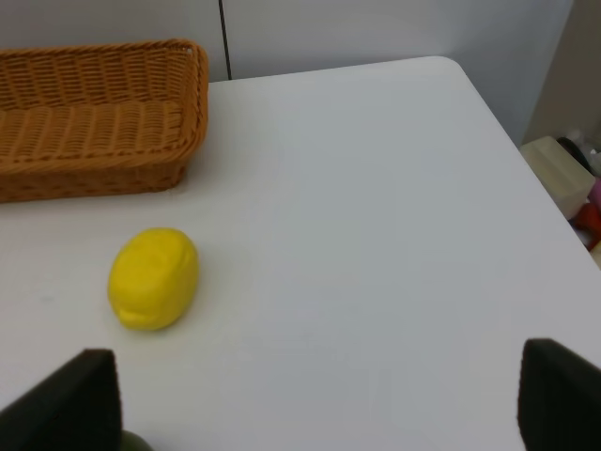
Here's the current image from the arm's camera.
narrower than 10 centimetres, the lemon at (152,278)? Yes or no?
Yes.
